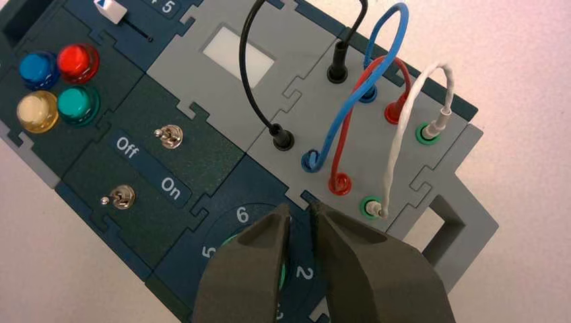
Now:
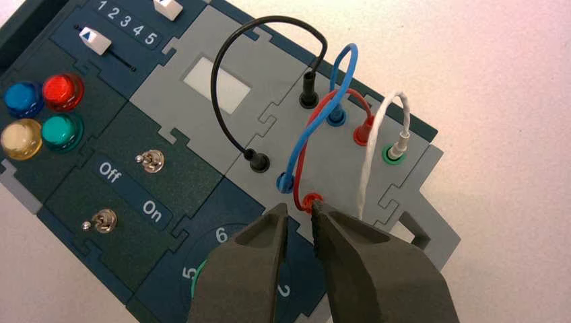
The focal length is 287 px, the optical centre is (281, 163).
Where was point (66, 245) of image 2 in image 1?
[84, 220]
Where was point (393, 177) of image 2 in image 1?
[427, 159]
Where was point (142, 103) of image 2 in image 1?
[159, 76]
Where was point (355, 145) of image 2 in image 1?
[386, 123]
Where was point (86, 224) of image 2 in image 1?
[104, 199]
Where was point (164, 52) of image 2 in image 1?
[182, 21]
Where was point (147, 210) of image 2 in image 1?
[166, 187]
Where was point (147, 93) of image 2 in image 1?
[164, 65]
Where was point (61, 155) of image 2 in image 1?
[78, 129]
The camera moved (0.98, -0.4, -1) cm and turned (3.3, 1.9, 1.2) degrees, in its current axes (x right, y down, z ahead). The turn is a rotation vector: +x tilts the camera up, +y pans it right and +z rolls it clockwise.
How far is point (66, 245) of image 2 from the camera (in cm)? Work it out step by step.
Match in image 1: (84, 220)
Lens distortion: small
With the camera's turn undone = (84, 220) rotated by (-3.3, -1.9, -1.2) degrees = (68, 243)
Disparity in x = 68 − 66 = 2 px, too small to triangulate
Depth by eye ≈ 20.3 cm
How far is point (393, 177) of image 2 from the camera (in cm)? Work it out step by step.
Match in image 1: (427, 159)
Lens distortion: small
With the camera's turn undone = (427, 159) rotated by (-3.3, -1.9, -1.2) degrees = (415, 173)
Disparity in x = 415 − 393 = 22 px
Pixels from centre = 415 − 281 = 134 px
Depth = (focal length × move right − pixels from centre × move ahead) / disparity = (287 × 0.98 − 134 × (-1)) / 22 = (281.26 − (-134)) / 22 = 415.26 / 22 = 18.9 cm
